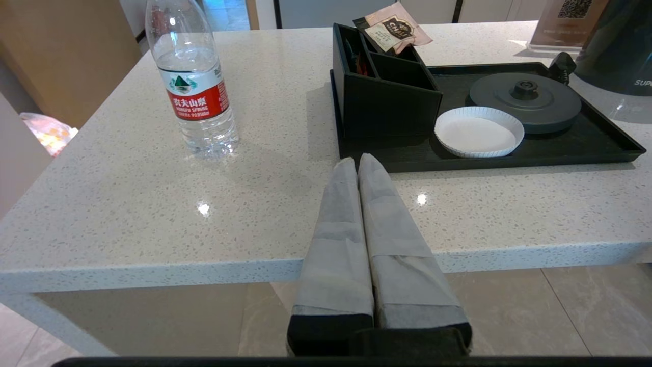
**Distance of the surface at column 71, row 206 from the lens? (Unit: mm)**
Looks like 361mm.

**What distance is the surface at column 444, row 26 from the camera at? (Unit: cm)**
Maybe 73.4cm.

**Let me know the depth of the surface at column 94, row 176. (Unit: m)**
0.395m, roughly.

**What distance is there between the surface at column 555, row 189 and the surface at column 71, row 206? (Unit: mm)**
~533mm

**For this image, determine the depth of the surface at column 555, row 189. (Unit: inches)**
Around 14.1in.

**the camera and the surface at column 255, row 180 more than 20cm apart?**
yep

